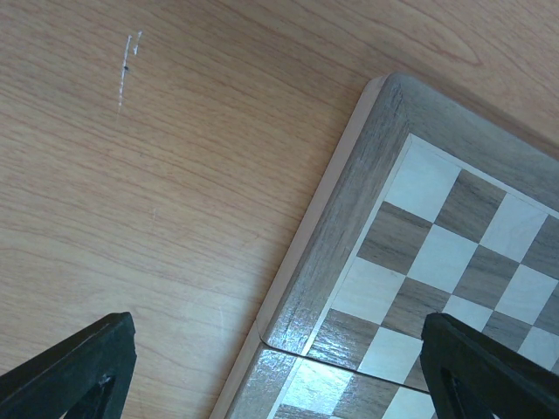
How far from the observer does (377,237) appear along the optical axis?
166mm

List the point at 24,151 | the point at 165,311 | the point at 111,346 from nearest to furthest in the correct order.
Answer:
the point at 111,346 → the point at 24,151 → the point at 165,311

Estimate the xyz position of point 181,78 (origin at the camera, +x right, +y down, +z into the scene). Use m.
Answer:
(-0.044, -0.062, 0.158)

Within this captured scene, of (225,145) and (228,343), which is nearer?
(225,145)

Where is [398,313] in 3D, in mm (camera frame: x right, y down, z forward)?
(64, 54, 178)

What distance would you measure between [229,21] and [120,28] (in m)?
0.048

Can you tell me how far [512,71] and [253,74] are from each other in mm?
142

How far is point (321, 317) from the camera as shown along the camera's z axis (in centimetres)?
17.0

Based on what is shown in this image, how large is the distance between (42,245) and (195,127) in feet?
0.308

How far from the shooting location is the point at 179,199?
17.0 cm

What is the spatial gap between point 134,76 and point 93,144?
37 mm

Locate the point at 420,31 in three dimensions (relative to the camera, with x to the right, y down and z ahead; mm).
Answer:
(73, -91, 171)

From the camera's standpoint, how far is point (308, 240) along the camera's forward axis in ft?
0.540

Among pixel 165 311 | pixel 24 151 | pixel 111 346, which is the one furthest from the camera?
pixel 165 311

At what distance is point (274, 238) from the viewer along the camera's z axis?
18.3 cm

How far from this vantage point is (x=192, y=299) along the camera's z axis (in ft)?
0.602

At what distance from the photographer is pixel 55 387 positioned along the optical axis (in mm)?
64

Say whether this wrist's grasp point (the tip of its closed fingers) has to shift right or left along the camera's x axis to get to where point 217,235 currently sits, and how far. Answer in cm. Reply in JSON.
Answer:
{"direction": "left", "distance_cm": 3.1}

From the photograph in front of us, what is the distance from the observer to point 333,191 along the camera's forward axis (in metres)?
0.160

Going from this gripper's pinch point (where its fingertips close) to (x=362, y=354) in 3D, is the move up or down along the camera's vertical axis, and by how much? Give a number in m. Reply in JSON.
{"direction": "down", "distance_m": 0.042}

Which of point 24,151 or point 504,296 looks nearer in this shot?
point 24,151

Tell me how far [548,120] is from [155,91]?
216 millimetres

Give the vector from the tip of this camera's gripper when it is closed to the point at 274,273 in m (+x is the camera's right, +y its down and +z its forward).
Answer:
(-0.002, 0.000, 0.093)

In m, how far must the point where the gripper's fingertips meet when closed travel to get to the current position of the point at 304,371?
0.035

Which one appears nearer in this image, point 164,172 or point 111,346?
point 111,346

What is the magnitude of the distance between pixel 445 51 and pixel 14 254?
0.782ft

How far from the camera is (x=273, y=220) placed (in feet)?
0.594
